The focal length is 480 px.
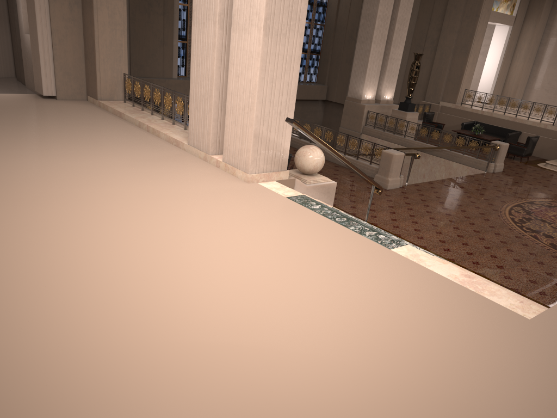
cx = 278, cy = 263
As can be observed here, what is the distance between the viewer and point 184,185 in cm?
638

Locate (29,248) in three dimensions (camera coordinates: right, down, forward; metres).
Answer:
(-2.22, -0.14, 4.28)

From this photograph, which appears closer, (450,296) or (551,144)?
(450,296)

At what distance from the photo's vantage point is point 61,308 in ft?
11.5

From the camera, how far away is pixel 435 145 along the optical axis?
16.6 m

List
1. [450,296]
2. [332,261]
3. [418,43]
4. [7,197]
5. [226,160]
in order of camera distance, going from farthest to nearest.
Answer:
[418,43] > [226,160] > [7,197] > [332,261] > [450,296]

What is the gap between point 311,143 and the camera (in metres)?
13.2

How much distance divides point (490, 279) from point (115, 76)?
8781mm

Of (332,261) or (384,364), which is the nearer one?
(384,364)

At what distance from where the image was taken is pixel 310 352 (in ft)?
11.1

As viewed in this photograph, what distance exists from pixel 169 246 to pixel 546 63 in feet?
75.3

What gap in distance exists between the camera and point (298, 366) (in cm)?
322

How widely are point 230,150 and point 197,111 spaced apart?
1.06 m

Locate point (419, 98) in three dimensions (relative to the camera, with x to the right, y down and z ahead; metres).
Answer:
(6.02, -7.05, 20.45)

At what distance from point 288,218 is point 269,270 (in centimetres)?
144

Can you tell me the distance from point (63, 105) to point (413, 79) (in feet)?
36.3

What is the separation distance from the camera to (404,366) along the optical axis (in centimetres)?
336

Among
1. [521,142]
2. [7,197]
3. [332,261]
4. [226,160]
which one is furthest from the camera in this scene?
[521,142]

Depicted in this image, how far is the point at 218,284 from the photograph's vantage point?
4.09 metres

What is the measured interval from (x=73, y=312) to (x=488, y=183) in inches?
461

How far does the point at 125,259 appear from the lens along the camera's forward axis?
4295mm

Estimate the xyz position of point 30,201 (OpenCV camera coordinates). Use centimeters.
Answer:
(-273, -69, 526)

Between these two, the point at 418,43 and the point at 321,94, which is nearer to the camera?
the point at 418,43
